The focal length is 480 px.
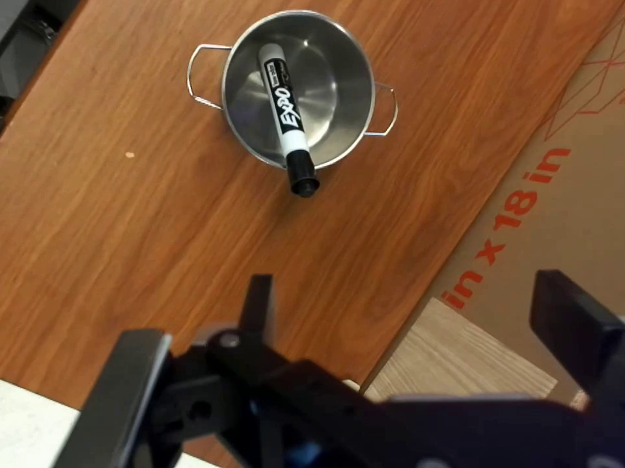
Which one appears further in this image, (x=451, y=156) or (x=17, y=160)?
(x=451, y=156)

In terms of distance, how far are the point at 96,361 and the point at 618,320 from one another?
34.9 cm

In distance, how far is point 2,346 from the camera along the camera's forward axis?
1.140 feet

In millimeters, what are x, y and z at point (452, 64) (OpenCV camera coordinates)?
(112, -136, 379)

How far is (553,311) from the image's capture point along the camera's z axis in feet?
0.490

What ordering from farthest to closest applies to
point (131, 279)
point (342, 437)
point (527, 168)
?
1. point (527, 168)
2. point (131, 279)
3. point (342, 437)

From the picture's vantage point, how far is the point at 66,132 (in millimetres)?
330

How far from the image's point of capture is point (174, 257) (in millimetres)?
362

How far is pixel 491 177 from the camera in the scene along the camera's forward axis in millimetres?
407

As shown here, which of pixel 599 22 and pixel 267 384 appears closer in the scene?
pixel 267 384

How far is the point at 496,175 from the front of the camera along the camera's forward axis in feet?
1.339

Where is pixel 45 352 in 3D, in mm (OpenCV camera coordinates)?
(-195, 87, 355)

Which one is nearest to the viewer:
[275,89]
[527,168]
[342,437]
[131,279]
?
[342,437]

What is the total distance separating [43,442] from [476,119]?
1223 mm

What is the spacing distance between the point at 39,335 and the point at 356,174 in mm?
265

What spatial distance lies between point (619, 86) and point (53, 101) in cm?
40.5

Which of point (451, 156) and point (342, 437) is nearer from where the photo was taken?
point (342, 437)

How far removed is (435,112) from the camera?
38.5cm

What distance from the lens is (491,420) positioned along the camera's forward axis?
9.3cm

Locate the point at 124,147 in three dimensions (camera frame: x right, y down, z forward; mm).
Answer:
(-133, -61, 340)

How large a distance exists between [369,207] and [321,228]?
4.3 cm

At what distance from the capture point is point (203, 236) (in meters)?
0.365

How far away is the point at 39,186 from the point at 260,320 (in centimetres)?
27.6
